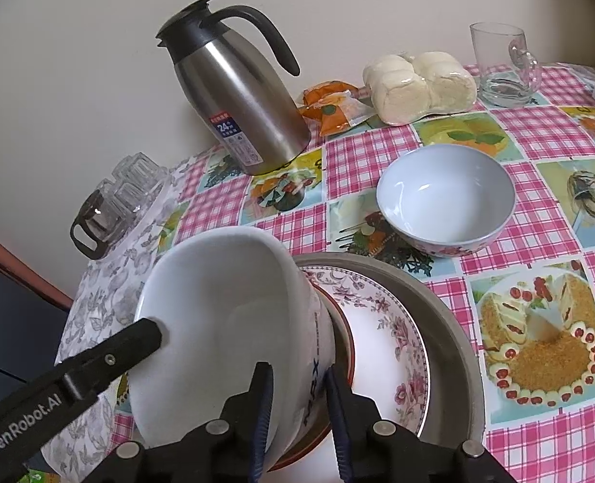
[INFO] the surface at column 311, row 195 z distance from camera: 0.36 meters.
[INFO] depth to the smaller white bowl: 0.25 meters.
[INFO] pixel of the floral plate: column 395, row 340
[INFO] more distant of the metal basin at column 449, row 340 / the surface at column 359, row 171: The surface at column 359, row 171.
